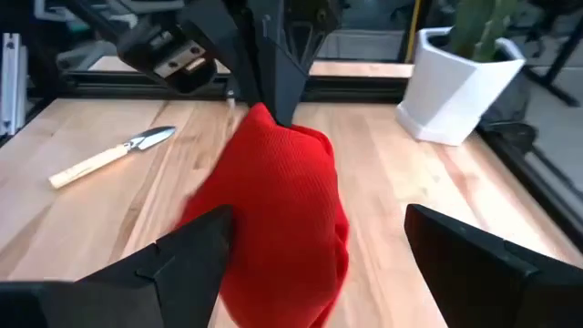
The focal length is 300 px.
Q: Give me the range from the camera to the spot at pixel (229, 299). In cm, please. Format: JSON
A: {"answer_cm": 11.3}
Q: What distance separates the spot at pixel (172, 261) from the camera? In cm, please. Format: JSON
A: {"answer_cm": 6.4}
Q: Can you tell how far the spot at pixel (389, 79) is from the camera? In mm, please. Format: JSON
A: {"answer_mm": 585}
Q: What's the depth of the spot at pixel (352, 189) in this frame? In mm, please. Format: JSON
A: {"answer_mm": 382}
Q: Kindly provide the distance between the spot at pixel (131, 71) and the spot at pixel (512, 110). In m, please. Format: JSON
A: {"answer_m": 1.648}
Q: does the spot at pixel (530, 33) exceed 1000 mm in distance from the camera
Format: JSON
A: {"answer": true}
